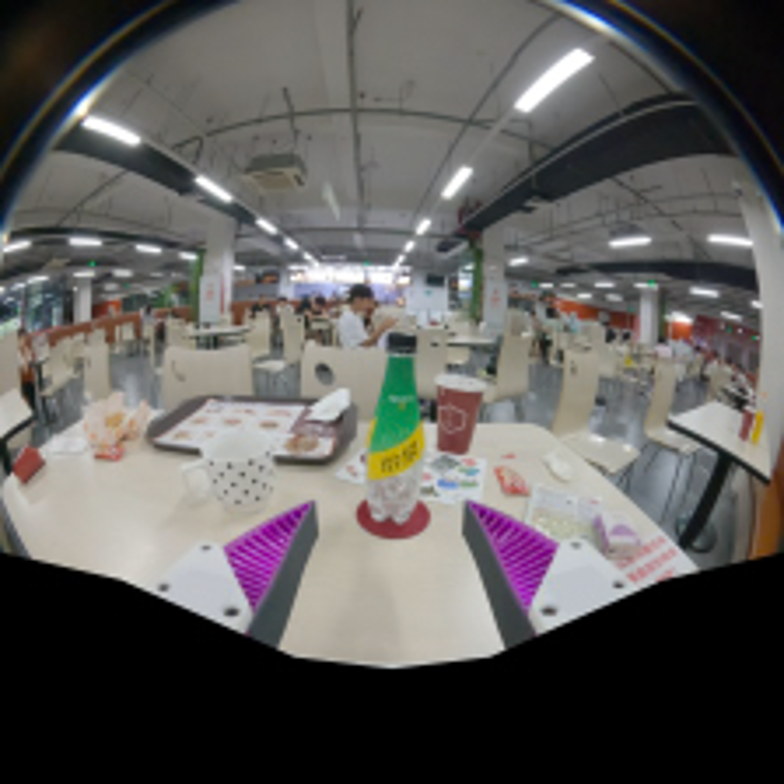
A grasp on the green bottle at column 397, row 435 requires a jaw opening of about 5 cm.
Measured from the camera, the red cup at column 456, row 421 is 50 cm away.
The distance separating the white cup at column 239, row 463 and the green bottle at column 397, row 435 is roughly 17 cm.
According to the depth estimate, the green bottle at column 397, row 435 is 29 cm from the camera.
